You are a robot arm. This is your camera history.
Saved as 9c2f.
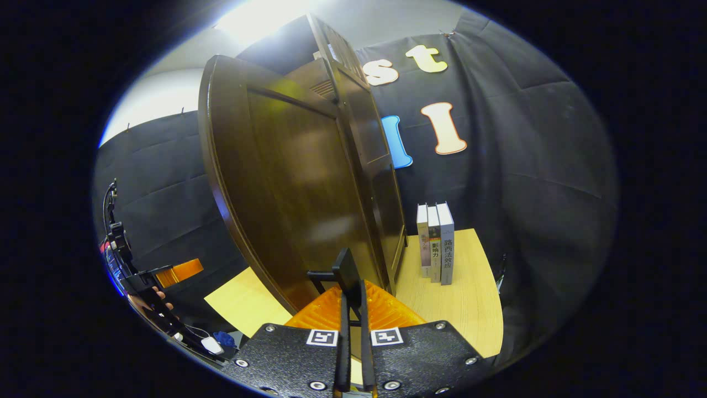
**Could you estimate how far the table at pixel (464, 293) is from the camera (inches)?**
14.3 inches

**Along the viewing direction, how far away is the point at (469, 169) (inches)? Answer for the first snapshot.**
29.3 inches

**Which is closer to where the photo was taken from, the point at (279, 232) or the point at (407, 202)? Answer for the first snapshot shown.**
the point at (279, 232)

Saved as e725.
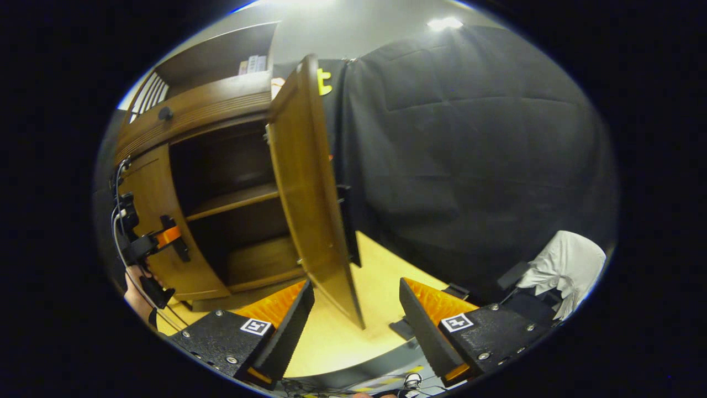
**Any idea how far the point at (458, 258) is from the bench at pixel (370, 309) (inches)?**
20.8 inches

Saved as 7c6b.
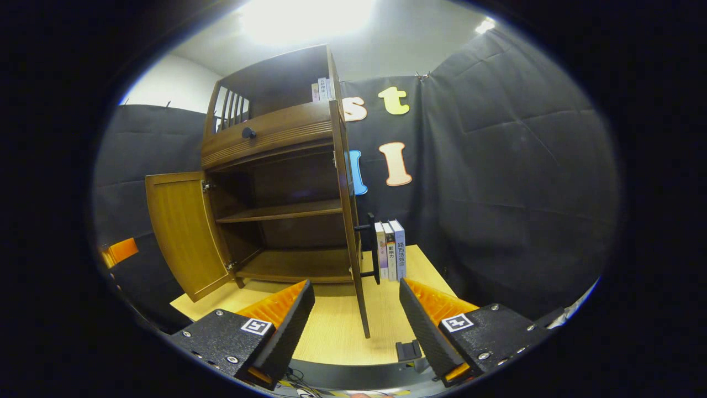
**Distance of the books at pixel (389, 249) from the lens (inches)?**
23.5 inches

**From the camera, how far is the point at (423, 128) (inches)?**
41.1 inches

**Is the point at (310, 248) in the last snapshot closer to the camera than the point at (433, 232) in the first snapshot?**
no

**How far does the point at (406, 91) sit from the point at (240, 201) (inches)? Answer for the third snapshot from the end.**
39.0 inches

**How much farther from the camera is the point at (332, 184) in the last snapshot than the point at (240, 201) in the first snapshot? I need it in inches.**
28.8 inches

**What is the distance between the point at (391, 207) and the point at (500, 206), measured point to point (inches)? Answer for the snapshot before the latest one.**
21.9 inches

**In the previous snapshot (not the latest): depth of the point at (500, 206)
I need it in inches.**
20.3 inches

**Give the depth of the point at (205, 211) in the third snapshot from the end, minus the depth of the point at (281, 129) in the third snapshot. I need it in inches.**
12.5 inches

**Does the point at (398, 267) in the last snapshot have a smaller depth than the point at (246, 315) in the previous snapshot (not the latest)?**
no

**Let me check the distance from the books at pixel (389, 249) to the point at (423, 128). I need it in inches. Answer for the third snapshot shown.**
37.6 inches

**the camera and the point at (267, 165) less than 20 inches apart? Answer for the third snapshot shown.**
no

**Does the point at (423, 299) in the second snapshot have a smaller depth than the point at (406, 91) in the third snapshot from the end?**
yes

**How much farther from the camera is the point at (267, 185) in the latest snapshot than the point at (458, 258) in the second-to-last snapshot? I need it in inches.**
5.9 inches

